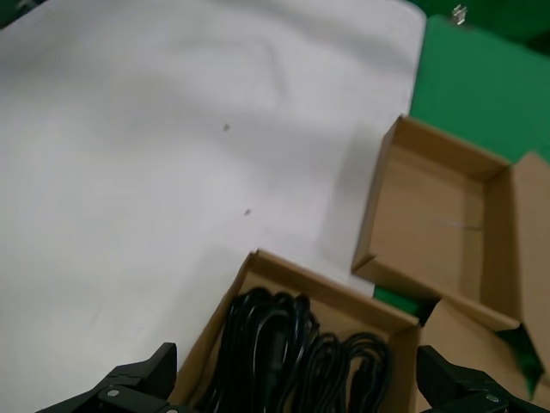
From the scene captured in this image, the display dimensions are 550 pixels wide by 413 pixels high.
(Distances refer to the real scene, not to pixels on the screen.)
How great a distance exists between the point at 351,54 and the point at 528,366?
54.4 centimetres

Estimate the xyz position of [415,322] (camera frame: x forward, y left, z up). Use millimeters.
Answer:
(336, -139, -114)

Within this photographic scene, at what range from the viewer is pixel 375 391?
0.325 metres

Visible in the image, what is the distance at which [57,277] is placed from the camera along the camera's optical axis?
0.335m

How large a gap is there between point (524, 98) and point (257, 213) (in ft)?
2.016

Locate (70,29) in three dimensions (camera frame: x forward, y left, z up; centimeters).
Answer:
(50.7, 31.4, 27.3)

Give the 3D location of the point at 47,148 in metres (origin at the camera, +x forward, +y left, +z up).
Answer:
(0.402, 0.276, 0.073)

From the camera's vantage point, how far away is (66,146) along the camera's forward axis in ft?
1.340

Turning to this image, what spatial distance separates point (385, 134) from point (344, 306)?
11.77 inches

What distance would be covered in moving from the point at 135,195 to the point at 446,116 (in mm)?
522

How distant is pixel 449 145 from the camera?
0.494 metres

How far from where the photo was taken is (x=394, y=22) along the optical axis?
70.2 cm

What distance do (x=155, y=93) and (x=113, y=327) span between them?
0.321m

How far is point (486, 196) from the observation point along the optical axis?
0.504m

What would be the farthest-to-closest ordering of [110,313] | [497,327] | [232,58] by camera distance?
[232,58], [497,327], [110,313]

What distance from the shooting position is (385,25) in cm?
69.1

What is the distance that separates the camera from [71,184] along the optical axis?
386 mm

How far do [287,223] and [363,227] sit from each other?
3.80 inches

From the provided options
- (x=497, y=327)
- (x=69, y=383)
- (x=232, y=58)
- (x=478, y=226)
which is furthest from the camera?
(x=232, y=58)

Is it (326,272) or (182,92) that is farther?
(182,92)

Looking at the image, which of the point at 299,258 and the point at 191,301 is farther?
the point at 299,258

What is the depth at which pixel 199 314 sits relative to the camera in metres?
0.344
